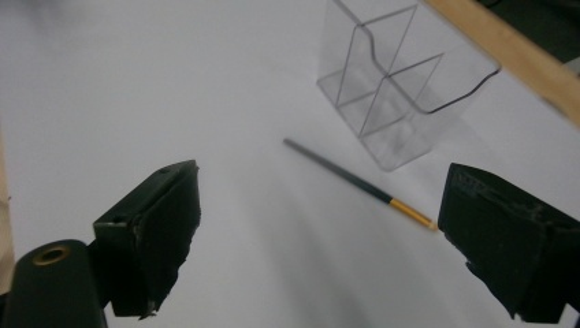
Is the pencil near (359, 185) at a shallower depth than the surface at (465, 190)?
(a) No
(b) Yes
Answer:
a
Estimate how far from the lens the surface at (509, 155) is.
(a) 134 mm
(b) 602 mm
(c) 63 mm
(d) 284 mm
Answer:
d
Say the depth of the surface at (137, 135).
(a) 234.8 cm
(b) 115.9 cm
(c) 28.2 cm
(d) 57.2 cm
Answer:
c
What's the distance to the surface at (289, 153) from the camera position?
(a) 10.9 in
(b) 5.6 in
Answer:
a
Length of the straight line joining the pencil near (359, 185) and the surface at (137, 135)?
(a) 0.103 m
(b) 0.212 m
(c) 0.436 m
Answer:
b
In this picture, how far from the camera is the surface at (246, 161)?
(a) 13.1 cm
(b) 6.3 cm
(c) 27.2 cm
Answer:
c
